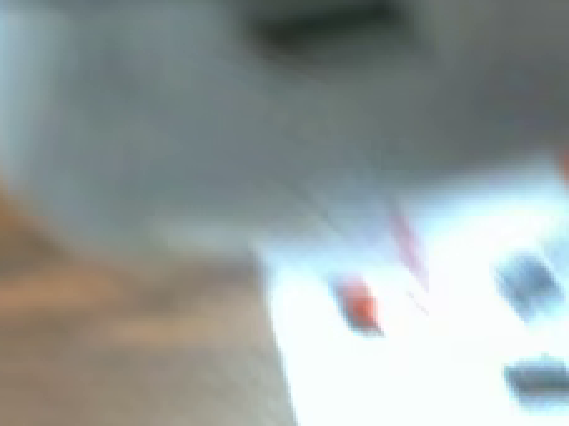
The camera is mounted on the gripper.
Q: Tell which is farther away: the surface at (99,146) or the surface at (276,369).
A: The surface at (276,369).
Q: the surface at (209,31) further from lens than the surface at (312,337)
Answer yes or no.
A: No.
Q: Order the surface at (1,66) and the surface at (294,269) by distance to the camera: which is closest?
A: The surface at (1,66).
Q: The surface at (279,3) — depth in millimetres?
A: 69 mm.
Q: If you stretched a string from the surface at (276,369) straight to the surface at (209,31), how long would it be in millimetres?
A: 95 mm.
